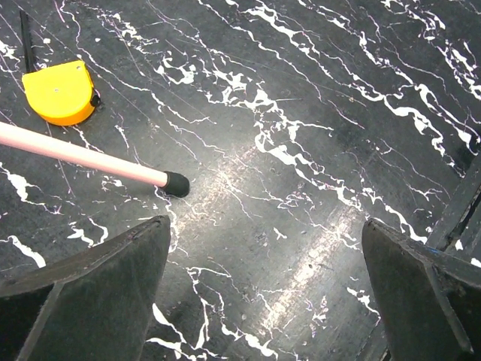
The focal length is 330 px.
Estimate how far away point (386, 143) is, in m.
0.379
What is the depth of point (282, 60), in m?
0.382
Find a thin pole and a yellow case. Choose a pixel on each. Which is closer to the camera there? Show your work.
Thin pole: pixel (7, 134), depth ≈ 19.4 cm
Yellow case: pixel (59, 86), depth ≈ 30.4 cm
Depths: 19.4 < 30.4
Closer to the camera: thin pole
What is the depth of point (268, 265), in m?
0.316
